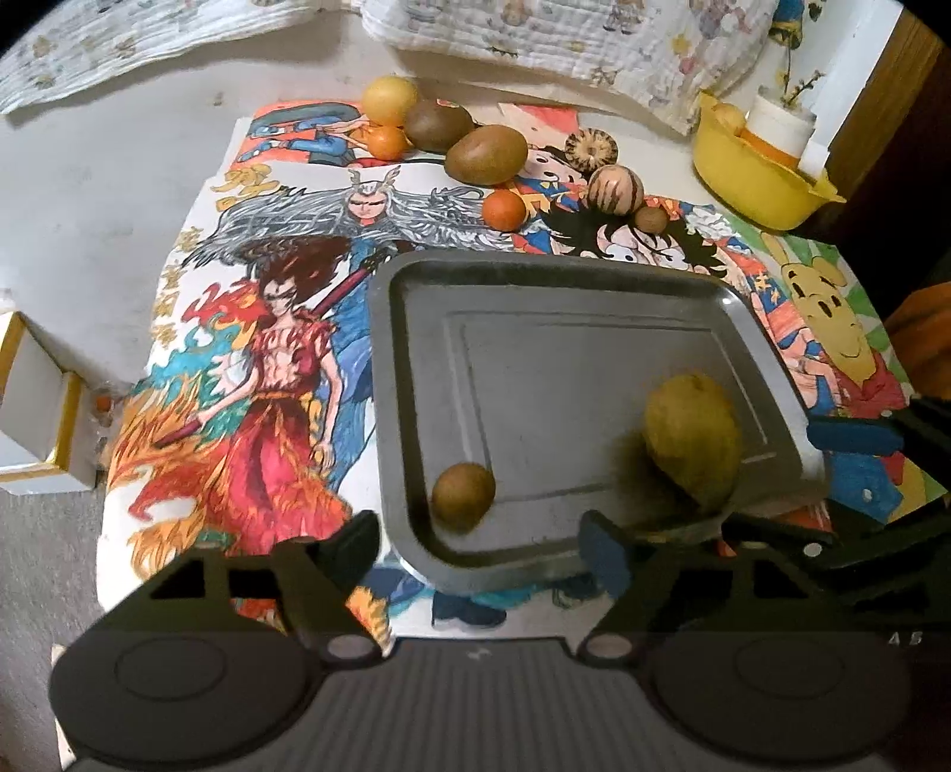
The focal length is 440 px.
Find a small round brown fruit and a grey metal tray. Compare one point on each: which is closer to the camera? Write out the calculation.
Small round brown fruit: at (462, 496), depth ~ 18.8 cm
Grey metal tray: at (535, 296), depth ~ 28.6 cm
Depths: 18.8 < 28.6
Answer: small round brown fruit
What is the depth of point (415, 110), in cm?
33.2
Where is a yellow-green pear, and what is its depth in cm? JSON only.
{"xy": [692, 441], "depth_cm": 19.8}
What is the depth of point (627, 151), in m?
0.449
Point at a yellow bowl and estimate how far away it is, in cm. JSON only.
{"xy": [755, 177], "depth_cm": 36.2}
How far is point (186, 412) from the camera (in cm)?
20.6
